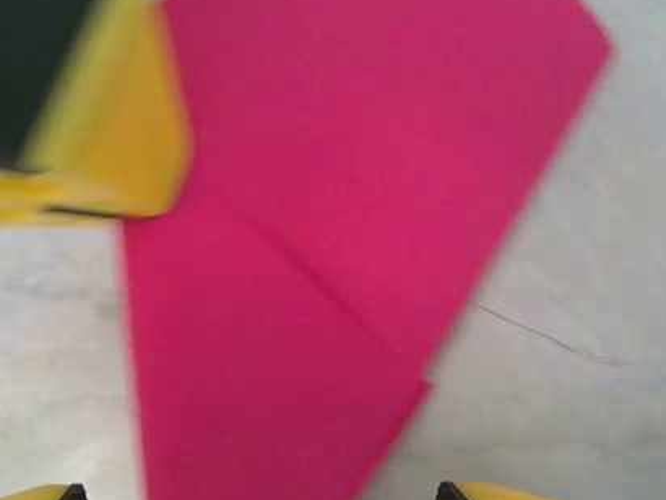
how much further is pixel <421, 36> than pixel <514, 344> from the cam
Answer: 1.0 inches
Say how far pixel <270, 432> is from pixel <465, 166>.
Answer: 3.2 inches
What depth does the camera see pixel <270, 432> at?
Answer: 5.4 inches
Where along the depth axis is pixel <60, 260>, counting from the camera?
Answer: 7.0 inches
I'd like the distance from the camera to pixel <374, 405>.
Answer: 5.8 inches
From this vantage point, how far off is pixel <411, 106>?
Answer: 6.7 inches
depth from camera for pixel <465, 166>
Answer: 6.5 inches
How long would a straight line from pixel <514, 344> to pixel <411, 106> be?
Answer: 2.6 inches
